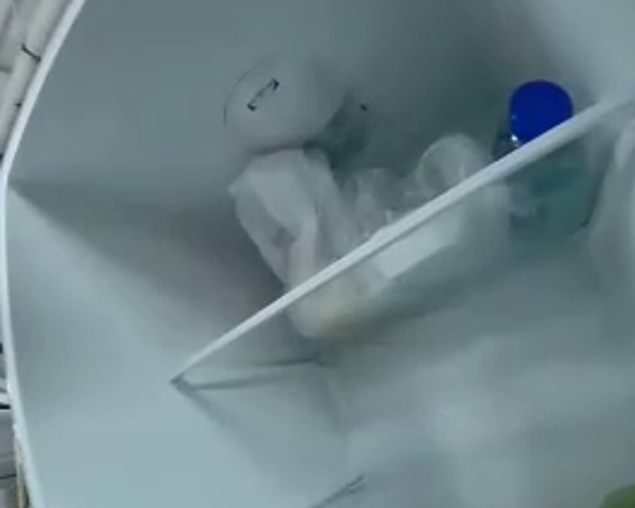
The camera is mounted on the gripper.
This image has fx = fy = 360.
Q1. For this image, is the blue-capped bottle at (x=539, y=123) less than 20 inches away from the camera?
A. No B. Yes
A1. B. Yes

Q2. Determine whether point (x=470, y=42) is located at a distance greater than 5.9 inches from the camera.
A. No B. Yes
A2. B. Yes

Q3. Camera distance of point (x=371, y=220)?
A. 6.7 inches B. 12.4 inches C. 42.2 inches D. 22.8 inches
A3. B. 12.4 inches

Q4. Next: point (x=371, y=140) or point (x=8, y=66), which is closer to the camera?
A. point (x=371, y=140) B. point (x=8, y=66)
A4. A. point (x=371, y=140)

